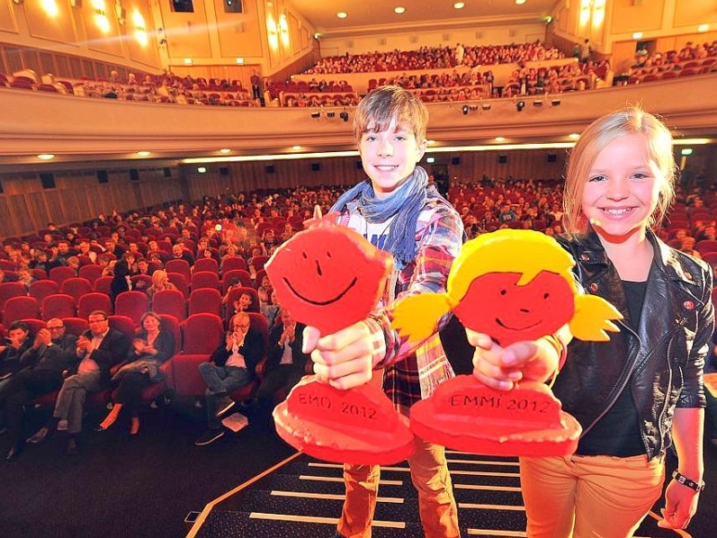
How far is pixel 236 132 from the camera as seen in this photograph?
10.8m

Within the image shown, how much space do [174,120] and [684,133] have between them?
42.7ft

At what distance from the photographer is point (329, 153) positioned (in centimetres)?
1352

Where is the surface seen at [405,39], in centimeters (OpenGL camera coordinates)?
(257, 1267, -2143)

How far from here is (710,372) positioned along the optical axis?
2.60 metres

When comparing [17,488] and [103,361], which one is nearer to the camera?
[17,488]

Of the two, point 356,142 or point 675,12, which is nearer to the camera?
point 356,142

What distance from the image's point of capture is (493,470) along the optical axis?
273cm

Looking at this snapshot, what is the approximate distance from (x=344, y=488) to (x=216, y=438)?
140cm

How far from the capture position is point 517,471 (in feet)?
8.88

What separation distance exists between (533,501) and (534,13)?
2509 cm

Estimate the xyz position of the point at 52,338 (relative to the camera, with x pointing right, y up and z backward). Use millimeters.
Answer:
(-2789, -636, -3539)

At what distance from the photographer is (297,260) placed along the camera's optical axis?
27.4 inches

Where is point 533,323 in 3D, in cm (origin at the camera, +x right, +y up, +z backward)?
(31, -10, -69)

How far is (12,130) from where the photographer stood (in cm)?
655

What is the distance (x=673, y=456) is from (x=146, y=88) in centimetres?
1181

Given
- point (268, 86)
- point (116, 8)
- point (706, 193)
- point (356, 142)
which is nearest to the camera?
point (356, 142)

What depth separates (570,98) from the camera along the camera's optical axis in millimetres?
10336

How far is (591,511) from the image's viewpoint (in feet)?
3.37

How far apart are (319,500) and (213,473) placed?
1.10 m

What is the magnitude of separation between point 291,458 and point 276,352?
954 mm

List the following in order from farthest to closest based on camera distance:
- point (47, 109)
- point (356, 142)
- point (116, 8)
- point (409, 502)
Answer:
point (116, 8) > point (47, 109) > point (409, 502) > point (356, 142)

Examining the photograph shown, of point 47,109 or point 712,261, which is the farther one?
point 47,109
